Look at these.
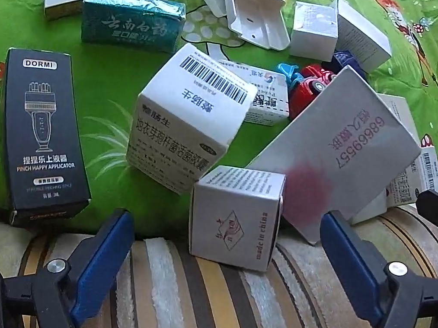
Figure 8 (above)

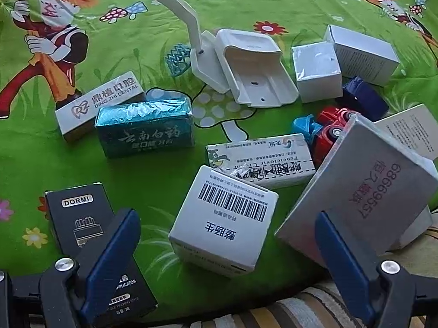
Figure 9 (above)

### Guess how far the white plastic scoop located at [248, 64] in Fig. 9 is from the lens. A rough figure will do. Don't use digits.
Two hundred forty-one millimetres

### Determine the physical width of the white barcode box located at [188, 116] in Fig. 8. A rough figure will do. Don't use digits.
Thirty-nine millimetres

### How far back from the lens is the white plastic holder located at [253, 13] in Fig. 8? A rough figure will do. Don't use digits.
Two hundred twenty-six millimetres

